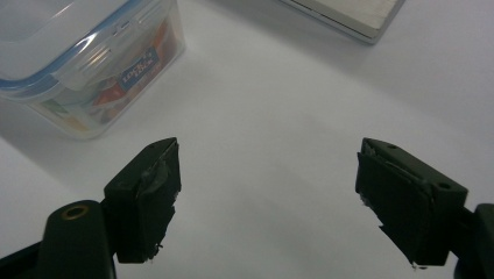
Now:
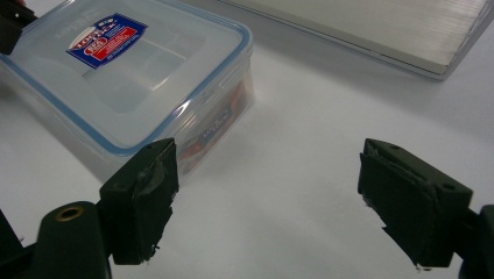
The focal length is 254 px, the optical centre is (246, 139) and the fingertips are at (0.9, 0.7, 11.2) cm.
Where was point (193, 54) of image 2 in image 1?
out of view
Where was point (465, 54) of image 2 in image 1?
[392, 18]
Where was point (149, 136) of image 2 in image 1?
[45, 68]
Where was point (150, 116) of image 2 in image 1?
[48, 46]
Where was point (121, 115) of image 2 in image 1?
[10, 43]
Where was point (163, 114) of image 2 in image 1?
[64, 44]
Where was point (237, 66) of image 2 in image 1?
[158, 0]
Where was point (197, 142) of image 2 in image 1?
[115, 86]
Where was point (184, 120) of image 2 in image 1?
[92, 53]
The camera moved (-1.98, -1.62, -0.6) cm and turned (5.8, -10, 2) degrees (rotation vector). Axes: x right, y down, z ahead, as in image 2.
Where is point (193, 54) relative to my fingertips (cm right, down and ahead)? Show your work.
Match in image 1: out of view, so can't triangulate
Estimated depth ≈ 17.1 cm
Right of the camera = (x − centre x) × depth / focal length = (193 − 246) × 17.1 / 254 = -3.6 cm
Down from the camera = (y − centre y) × depth / focal length = (54 − 139) × 17.1 / 254 = -5.7 cm
From the fingertips = (right, down, depth) − fingertips = (-3.6, -5.7, 17.1) − (0.9, 0.7, 11.2) = (-4.5, -6.4, 5.9) cm
Is that point where the fingertips would close? no
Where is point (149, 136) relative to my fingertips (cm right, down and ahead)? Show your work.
Match in image 1: (45, 68)
Lens distortion: small
Without the rotation = (45, 68) rotated by (-5.8, 10, -2) degrees = (110, 107)
Parallax in x = 110 − 149 = -39 px
Pixels from centre = 110 − 246 = -136 px
Depth = (focal length × move right − pixels from centre × move ahead) / parallax = (254 × (-1.98) − (-136) × (-0.6)) / (-39) = (-502.92 − 81.6) / (-39) = -584.52 / (-39) = 15.0 cm
Right of the camera = (x − centre x) × depth / focal length = (149 − 246) × 15.0 / 254 = -5.7 cm
Down from the camera = (y − centre y) × depth / focal length = (136 − 139) × 15.0 / 254 = -0.2 cm
From the fingertips = (right, down, depth) − fingertips = (-5.7, -0.2, 15.0) − (0.9, 0.7, 11.2) = (-6.6, -0.9, 3.8) cm
Is that point where the fingertips would close? no
